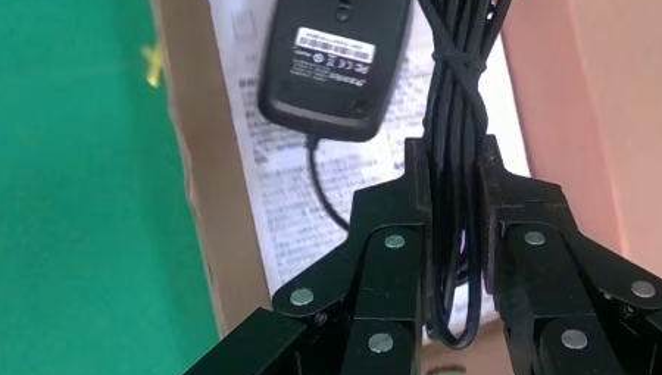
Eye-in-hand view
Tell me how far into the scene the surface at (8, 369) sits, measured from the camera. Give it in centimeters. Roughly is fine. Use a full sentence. The depth of the surface at (8, 369) is 25 centimeters.
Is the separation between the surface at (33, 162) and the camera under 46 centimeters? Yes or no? Yes
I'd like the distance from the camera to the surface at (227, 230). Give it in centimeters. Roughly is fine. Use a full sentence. Relative to the camera, the surface at (227, 230) sits at a depth of 28 centimeters.
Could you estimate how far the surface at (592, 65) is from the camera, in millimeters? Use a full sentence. Seen from the camera, the surface at (592, 65) lies at a depth of 278 millimeters.
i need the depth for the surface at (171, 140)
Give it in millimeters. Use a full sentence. The z-distance from the camera to the surface at (171, 140) is 275 millimeters.
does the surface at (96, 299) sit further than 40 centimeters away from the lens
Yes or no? No
